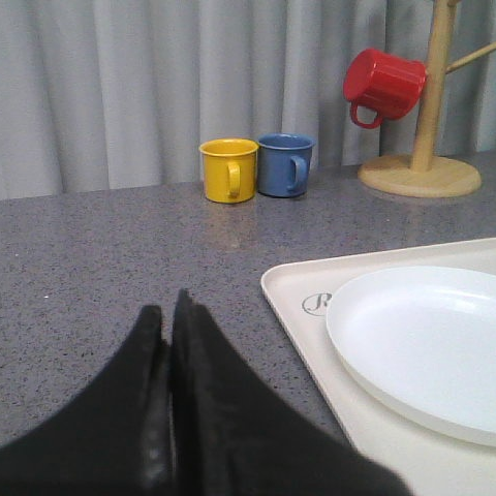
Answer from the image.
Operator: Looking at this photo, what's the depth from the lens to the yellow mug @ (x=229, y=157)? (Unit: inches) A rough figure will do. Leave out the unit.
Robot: 25
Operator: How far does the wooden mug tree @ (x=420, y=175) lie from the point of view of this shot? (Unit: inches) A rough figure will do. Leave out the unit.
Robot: 27
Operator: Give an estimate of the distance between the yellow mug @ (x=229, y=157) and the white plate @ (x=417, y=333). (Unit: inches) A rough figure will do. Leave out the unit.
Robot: 12
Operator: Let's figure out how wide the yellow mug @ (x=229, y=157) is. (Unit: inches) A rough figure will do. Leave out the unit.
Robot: 3
